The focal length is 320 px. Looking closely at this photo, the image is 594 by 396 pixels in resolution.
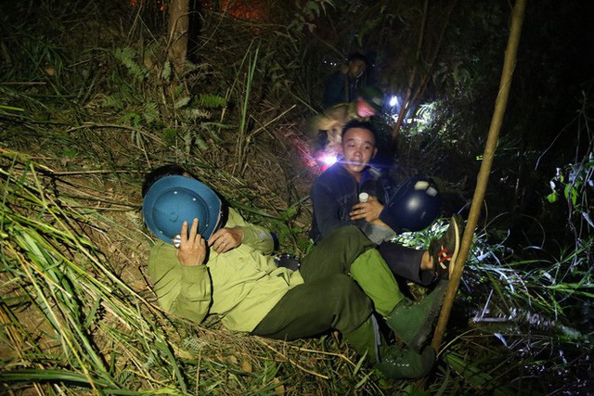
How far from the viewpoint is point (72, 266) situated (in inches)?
69.1

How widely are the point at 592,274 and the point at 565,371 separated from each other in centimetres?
100

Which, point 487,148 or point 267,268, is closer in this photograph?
point 487,148

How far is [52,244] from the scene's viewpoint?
192 cm

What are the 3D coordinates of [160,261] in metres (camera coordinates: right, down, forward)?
(-0.91, 0.42, 2.15)

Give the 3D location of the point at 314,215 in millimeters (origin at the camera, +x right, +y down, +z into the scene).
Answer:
(174, 179, 3289)

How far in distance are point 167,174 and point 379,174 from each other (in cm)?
214

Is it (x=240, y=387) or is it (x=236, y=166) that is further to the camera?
(x=236, y=166)

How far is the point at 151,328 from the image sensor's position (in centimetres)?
201

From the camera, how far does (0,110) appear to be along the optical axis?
2662 millimetres

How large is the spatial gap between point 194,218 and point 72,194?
1100 millimetres

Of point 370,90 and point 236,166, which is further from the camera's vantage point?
point 370,90

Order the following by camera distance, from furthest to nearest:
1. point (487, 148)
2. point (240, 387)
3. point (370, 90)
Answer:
point (370, 90) > point (240, 387) > point (487, 148)

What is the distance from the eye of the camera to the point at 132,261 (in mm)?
2428

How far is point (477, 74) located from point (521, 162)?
1536 mm

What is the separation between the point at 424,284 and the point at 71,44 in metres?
4.39

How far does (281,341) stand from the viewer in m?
2.39

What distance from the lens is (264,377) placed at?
6.87 feet

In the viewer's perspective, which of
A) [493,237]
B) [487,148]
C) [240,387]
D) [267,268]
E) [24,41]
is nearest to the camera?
[487,148]

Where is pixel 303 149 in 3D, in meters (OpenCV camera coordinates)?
(0.11, -0.79, 5.32)

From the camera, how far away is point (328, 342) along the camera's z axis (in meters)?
2.54

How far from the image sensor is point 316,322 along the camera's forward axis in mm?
2135

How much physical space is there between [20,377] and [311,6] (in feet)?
14.9
